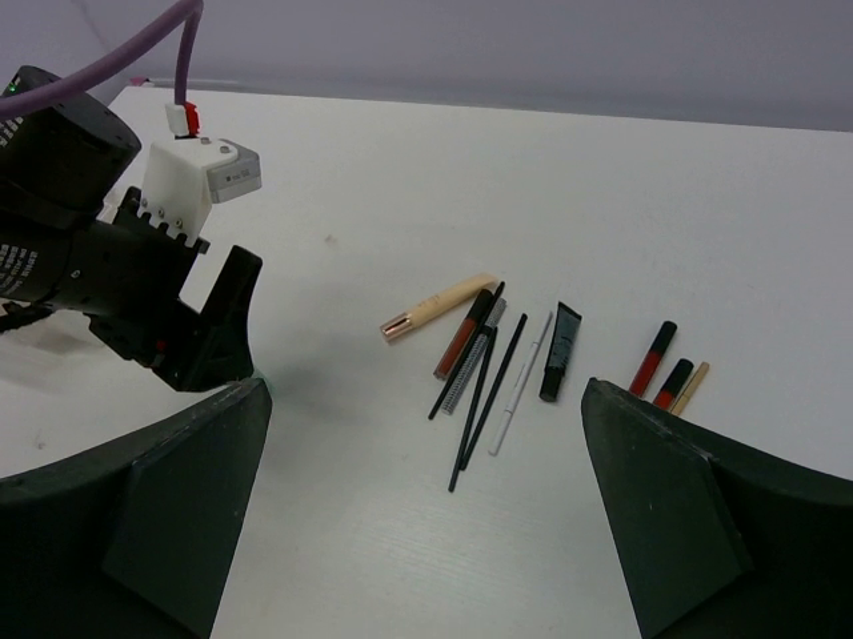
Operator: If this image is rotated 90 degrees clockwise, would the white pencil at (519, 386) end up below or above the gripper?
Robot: Below.
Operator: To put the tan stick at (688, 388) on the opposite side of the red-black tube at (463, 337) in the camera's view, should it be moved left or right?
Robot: Left.
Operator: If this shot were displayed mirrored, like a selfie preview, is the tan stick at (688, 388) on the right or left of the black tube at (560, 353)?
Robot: Left.
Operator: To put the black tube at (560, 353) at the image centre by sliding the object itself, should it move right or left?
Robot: Left.
